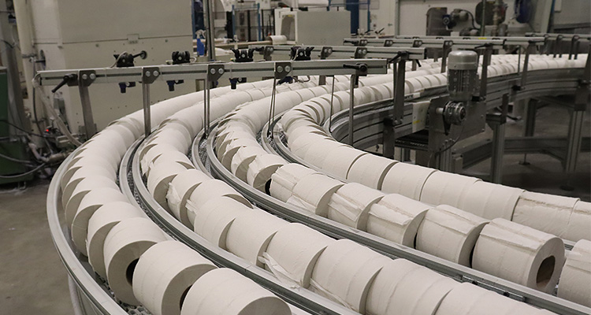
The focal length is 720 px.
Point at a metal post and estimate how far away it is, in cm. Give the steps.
Location: (351, 106)
Opposite edges: (351, 146), (352, 74)
Span in the image = √((352 − 351)² + (146 − 74)²) = 72 px
True span ≈ 27.0 cm
Depth = focal length × true span ÷ span in the image = 720 × 27.0 ÷ 72 = 270.0 cm
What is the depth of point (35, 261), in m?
3.679
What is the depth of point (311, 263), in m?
1.629
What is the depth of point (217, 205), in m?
1.835
